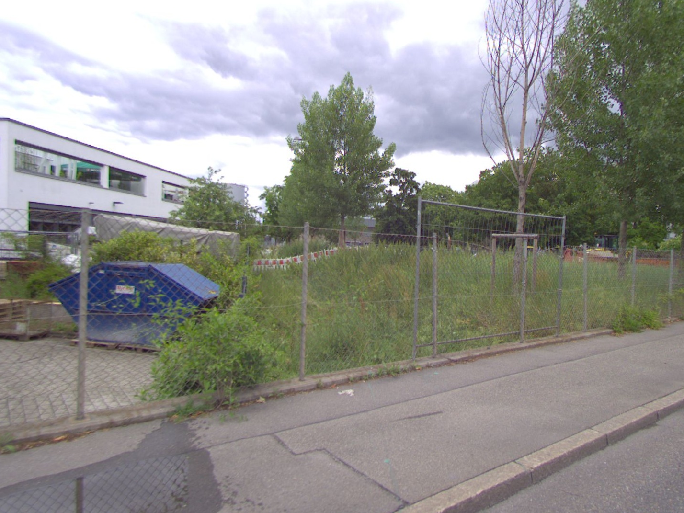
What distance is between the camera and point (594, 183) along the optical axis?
14279 mm

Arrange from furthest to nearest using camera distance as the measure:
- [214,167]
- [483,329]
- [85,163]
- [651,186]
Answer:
[85,163] → [214,167] → [651,186] → [483,329]

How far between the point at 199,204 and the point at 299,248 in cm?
706

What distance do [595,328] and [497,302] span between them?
1.91 metres

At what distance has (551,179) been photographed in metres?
57.4

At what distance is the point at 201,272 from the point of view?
1399cm

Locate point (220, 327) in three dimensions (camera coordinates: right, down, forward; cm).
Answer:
(-130, 74, 514)

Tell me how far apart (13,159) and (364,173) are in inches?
673

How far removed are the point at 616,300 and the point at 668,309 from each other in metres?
2.90

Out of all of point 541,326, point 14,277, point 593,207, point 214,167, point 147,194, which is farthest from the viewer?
point 147,194

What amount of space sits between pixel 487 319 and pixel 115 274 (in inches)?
368

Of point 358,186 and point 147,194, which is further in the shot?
point 147,194

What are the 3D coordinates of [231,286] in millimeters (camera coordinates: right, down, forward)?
(-2837, 749, 12396)

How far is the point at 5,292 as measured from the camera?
16314 mm

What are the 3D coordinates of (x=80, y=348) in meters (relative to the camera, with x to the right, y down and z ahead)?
(-6.55, 2.23, 12.22)

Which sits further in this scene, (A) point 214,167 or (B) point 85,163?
(B) point 85,163

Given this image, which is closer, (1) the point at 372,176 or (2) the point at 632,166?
(2) the point at 632,166

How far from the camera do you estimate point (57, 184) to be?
2660cm

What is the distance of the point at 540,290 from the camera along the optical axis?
10350 mm

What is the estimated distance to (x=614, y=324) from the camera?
29.4 feet

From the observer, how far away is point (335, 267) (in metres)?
19.0

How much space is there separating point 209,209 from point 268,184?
49799 millimetres

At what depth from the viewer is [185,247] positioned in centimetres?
1677
